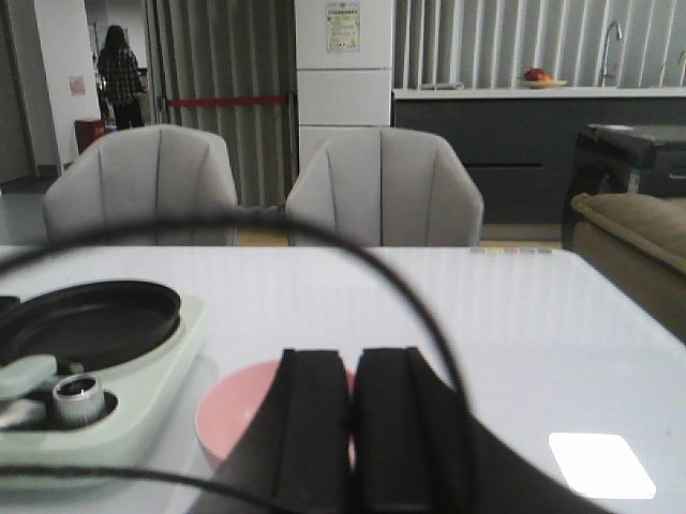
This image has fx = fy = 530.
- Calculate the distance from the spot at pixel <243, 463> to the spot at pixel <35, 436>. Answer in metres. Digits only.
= 0.36
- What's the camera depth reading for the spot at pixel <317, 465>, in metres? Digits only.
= 0.08
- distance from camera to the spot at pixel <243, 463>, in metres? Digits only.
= 0.08
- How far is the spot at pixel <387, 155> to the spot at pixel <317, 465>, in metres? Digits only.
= 1.35
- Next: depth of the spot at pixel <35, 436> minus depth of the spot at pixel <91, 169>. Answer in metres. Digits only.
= -1.01
